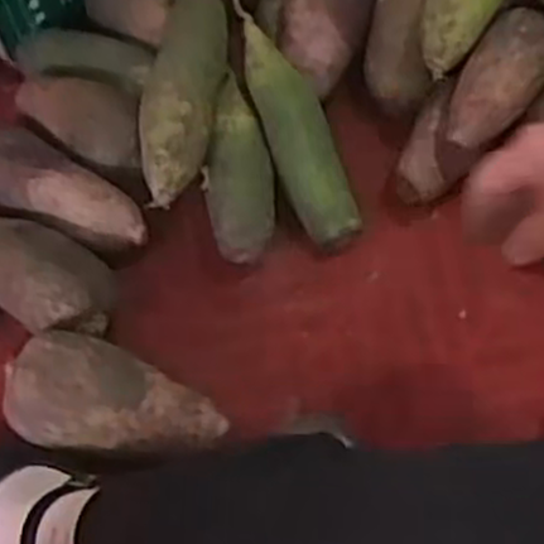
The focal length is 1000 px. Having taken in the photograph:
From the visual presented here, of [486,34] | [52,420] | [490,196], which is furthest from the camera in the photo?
[486,34]

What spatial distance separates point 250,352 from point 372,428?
12.0 centimetres

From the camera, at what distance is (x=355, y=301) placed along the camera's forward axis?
813 mm

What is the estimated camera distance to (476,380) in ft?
2.444

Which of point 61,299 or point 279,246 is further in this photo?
point 279,246

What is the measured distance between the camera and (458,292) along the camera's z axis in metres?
0.801

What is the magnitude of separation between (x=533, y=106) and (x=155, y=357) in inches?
14.21

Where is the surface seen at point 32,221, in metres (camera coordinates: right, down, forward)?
(-0.188, -0.039, 0.808)

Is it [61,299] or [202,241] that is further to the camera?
[202,241]

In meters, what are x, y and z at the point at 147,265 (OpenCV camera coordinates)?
(-0.100, -0.005, 0.817)

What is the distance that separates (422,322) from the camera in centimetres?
79.2

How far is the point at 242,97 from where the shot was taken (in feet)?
2.896

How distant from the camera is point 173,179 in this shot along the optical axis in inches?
30.89

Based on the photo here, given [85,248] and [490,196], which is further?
[85,248]

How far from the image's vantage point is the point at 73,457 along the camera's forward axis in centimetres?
70.3

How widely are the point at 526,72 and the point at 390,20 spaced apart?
135 mm

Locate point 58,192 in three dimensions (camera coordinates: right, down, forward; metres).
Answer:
(-0.169, -0.063, 0.814)

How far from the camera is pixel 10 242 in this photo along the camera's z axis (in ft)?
2.577

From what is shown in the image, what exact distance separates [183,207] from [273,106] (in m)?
0.112

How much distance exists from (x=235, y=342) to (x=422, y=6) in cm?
32.2

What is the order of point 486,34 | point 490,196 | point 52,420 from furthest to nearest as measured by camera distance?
1. point 486,34
2. point 52,420
3. point 490,196

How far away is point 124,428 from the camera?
70.4cm

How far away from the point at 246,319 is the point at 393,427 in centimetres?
15.4
